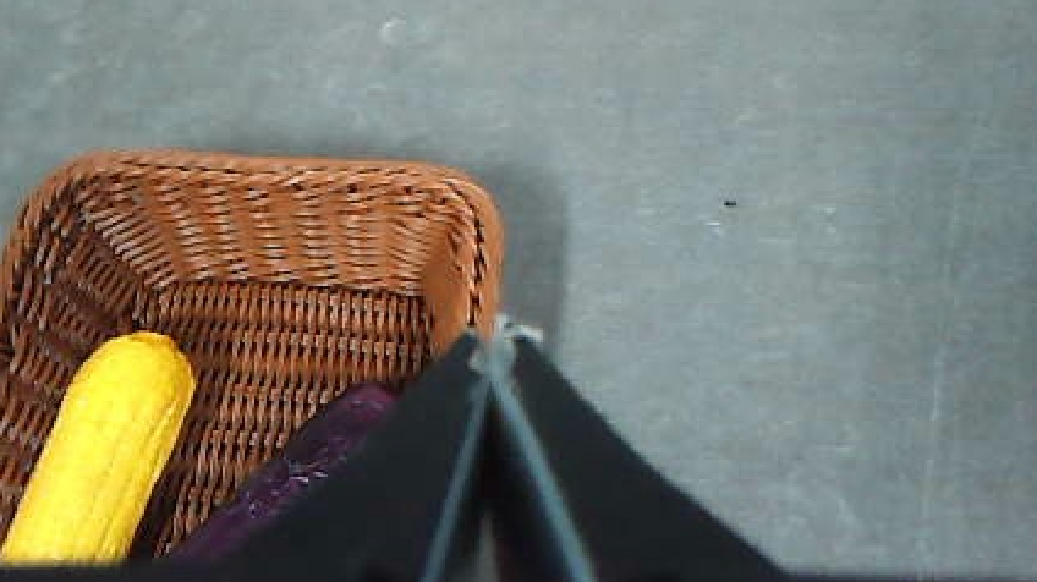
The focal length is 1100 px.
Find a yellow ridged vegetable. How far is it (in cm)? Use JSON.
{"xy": [128, 397], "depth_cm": 40.5}
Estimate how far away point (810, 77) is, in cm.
52.3
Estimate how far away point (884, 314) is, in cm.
45.9
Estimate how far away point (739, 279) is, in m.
0.471
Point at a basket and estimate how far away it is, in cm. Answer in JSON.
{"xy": [302, 279], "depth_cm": 47.1}
